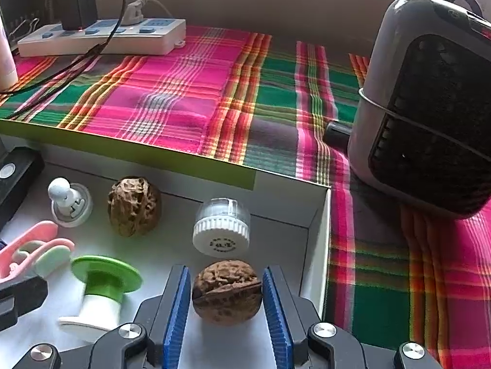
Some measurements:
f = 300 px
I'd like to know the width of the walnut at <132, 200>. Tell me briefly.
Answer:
The walnut at <132, 200> has a width of 2.7 cm.
